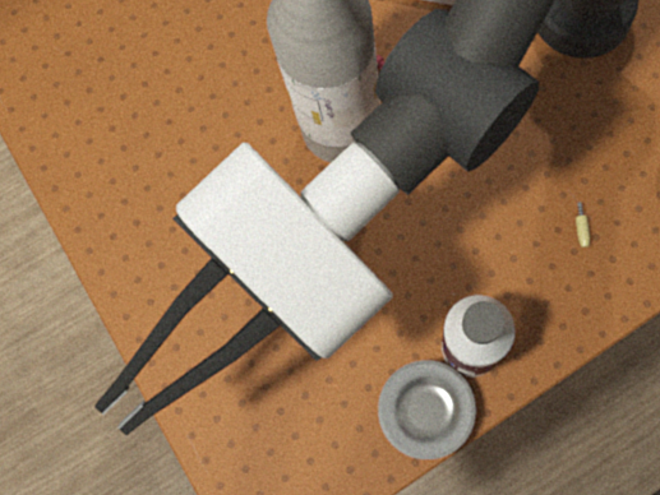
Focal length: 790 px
Can you tell how far the bottle at (476, 336) is from the camera (inches)?
=> 22.4 inches
Range to the spot at pixel (101, 255) (inches)?
=> 28.9 inches
Given 12 inches, is the spot at pixel (437, 336) nearer the camera than that? Write 1 for yes and 0 for no.
=> 0
What distance is the plug at (582, 227) from the camera at (inches)?
=> 27.0 inches
How far is the bowl at (427, 410) from me, looking through this camera (inches)?
=> 26.1 inches
Which is nearer in depth, the spot at pixel (390, 116) or the spot at pixel (31, 385)?
=> the spot at pixel (390, 116)
quick check: the spot at pixel (480, 308) or the spot at pixel (646, 44) closer to cam?
=> the spot at pixel (480, 308)
